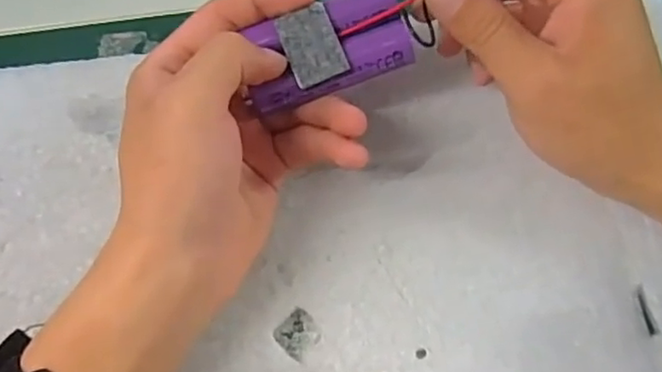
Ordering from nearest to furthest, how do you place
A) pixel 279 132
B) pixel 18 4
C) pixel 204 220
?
pixel 204 220
pixel 279 132
pixel 18 4

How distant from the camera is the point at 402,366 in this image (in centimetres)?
26.5

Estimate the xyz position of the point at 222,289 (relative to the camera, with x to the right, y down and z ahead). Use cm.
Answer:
(-4.0, 3.8, 23.7)

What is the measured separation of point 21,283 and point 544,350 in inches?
8.59

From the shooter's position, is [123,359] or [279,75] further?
[279,75]

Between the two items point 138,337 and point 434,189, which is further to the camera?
point 434,189

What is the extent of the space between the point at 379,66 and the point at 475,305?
108 mm

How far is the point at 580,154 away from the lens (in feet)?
0.76

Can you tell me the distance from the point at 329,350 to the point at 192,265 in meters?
0.08

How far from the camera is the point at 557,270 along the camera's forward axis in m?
0.27

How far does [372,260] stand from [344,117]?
0.232 ft

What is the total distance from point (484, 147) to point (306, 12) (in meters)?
0.10

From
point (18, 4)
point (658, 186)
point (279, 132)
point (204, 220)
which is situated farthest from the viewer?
point (18, 4)

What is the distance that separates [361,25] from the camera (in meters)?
0.24

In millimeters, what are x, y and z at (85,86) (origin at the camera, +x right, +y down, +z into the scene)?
(-115, -47, 292)

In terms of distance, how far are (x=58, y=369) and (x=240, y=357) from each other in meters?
0.08

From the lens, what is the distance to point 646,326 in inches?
10.60

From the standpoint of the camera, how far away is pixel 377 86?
0.29 m

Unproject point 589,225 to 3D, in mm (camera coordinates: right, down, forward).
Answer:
(111, 16, 279)

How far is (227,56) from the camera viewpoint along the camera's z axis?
0.22 metres

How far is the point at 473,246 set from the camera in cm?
27.6

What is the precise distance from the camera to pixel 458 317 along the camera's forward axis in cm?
27.0
